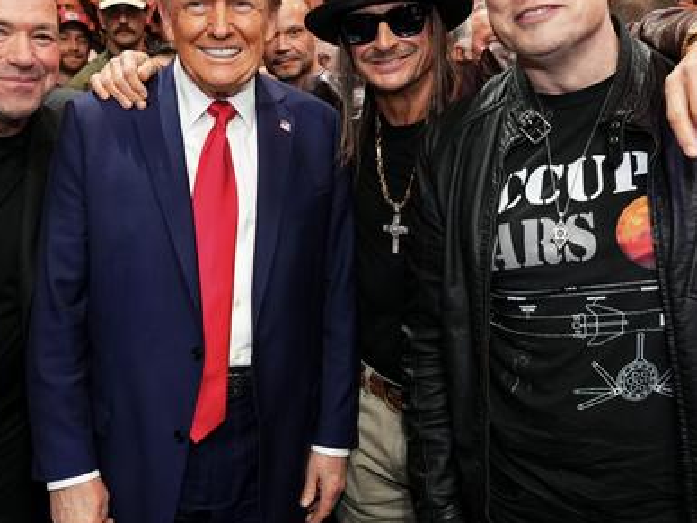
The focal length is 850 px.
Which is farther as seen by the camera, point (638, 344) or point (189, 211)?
point (189, 211)

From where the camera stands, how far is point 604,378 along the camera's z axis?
5.10 feet

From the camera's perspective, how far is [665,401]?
154cm

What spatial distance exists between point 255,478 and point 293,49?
2268 mm

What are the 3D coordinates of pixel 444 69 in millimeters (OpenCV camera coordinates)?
(243, -488, 2159)

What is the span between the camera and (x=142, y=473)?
1940mm

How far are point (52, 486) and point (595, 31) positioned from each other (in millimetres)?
1498

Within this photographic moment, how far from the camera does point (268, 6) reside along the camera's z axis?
6.53 ft

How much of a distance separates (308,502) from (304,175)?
31.9 inches

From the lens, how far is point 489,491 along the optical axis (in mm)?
1695

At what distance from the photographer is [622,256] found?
1.55m

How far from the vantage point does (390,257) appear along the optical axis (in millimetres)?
2125

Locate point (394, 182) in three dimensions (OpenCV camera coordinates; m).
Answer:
(0.11, -0.20, 2.14)

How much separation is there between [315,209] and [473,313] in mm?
541

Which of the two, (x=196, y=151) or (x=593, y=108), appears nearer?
(x=593, y=108)

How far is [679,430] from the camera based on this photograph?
1520 millimetres

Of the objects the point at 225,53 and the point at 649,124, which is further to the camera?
the point at 225,53

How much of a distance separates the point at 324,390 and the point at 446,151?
69cm

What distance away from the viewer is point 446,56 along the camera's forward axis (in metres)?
2.17

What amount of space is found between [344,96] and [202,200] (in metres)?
0.56

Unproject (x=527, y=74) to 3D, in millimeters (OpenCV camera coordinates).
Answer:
(354, -371, 1691)
